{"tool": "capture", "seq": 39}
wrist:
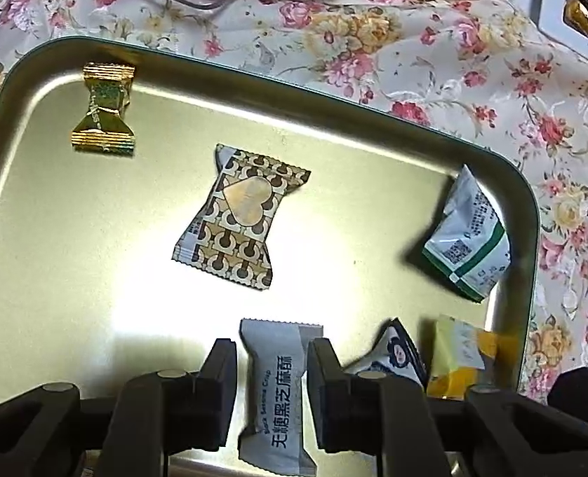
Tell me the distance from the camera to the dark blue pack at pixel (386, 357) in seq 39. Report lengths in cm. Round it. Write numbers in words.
twenty-six centimetres

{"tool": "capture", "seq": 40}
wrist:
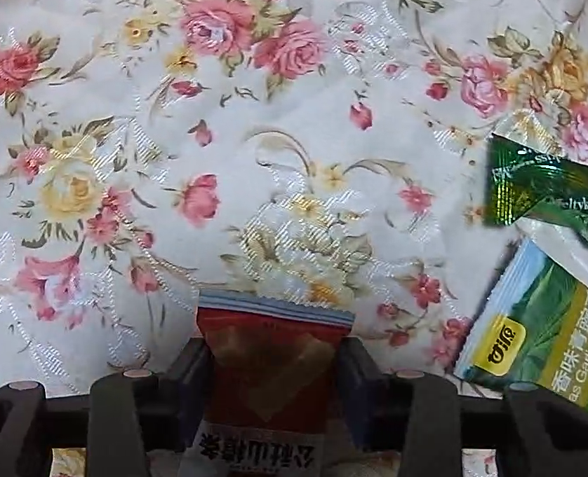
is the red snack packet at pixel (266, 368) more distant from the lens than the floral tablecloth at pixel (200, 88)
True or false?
false

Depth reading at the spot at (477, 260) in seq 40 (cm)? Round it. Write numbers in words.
eighteen centimetres

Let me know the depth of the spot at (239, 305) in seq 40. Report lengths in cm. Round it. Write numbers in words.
fifteen centimetres

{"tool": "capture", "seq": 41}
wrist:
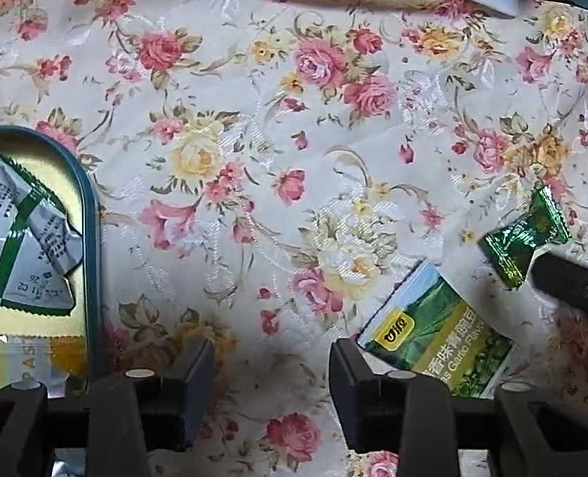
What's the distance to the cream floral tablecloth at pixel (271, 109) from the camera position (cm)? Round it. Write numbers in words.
twenty-five centimetres

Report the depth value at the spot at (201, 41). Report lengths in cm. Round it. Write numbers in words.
twenty-five centimetres

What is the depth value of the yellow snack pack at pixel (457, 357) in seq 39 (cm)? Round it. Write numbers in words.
twenty-seven centimetres

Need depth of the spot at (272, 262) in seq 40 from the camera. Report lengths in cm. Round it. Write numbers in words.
seventeen centimetres

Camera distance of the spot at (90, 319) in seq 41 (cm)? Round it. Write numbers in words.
twenty centimetres

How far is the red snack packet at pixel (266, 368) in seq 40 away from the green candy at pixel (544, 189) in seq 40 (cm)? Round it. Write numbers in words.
twelve centimetres

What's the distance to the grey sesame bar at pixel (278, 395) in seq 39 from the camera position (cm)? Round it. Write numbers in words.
twenty-four centimetres

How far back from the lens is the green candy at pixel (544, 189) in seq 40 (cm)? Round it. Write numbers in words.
seventeen centimetres

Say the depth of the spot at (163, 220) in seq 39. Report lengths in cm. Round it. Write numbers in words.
twenty-seven centimetres

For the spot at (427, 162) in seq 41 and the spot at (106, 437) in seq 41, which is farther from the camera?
the spot at (427, 162) in seq 41

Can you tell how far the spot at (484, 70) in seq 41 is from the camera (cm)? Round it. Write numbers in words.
twenty-eight centimetres

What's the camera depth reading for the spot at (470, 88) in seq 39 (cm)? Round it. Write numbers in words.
thirty-two centimetres

